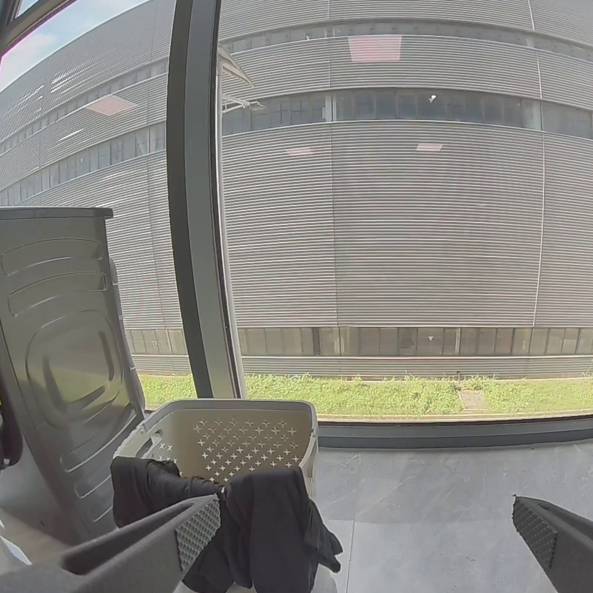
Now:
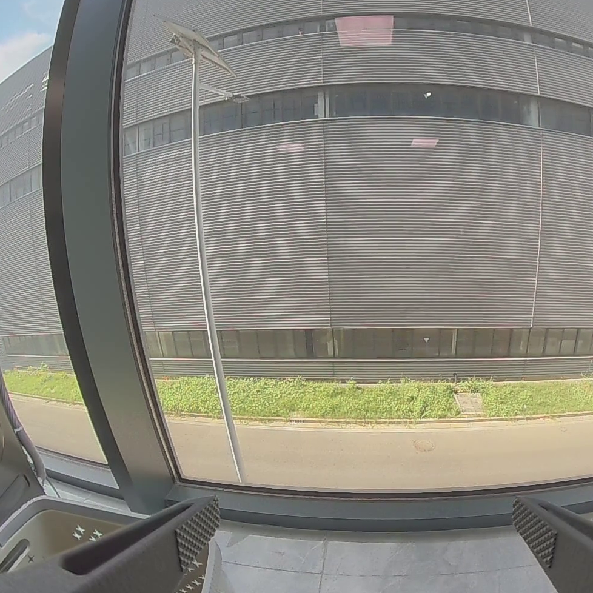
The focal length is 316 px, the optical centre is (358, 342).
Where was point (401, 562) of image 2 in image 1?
[412, 524]
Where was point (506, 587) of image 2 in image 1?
[506, 545]
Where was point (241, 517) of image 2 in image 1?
hidden
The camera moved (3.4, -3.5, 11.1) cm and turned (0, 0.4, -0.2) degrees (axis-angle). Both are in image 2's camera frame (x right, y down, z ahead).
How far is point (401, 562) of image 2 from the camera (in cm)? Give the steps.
Same point in image 1: (412, 524)
Lens distortion: too large to triangulate
Depth by eye ≈ 62.5 cm
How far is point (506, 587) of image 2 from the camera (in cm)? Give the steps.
Same point in image 1: (506, 545)
Lens distortion: too large to triangulate
Depth by eye ≈ 53.3 cm
